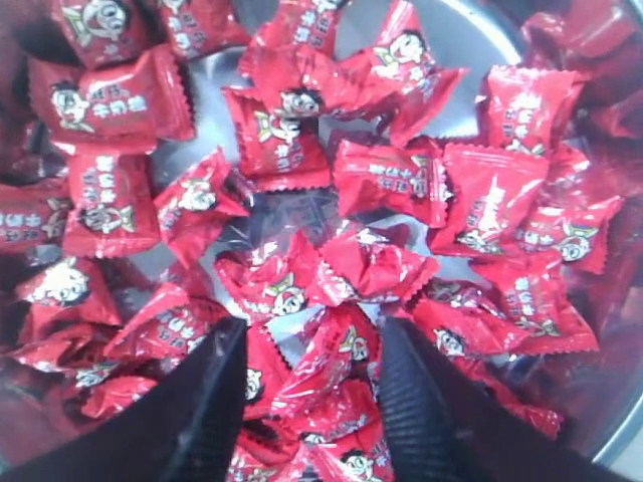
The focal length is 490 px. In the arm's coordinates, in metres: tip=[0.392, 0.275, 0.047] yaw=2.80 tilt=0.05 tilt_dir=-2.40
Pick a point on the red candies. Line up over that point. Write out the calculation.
Red candies: pixel (386, 177)
Spot straight below the gripper: (313, 278)
Error right in the picture: about 0.021 m
Error up in the picture: about 0.034 m
Picture right, in the arm's axes = (cos(yaw), sin(yaw)) = (cos(2.80), sin(2.80)) = (-0.942, 0.335)
Picture up, in the arm's axes = (-sin(yaw), cos(yaw)) = (-0.335, -0.942)
Move = error right * picture right + error up * picture up = 0.021 * (-0.942, 0.335) + 0.034 * (-0.335, -0.942) = (-0.031, -0.025) m
New position = tip + move = (0.392, 0.275) + (-0.031, -0.025) = (0.361, 0.250) m
Distance to move = sqrt((-0.031)^2 + (-0.025)^2) = 0.040 m
Already lined up (within 0.02 m)? 0.040 >= 0.02, so no
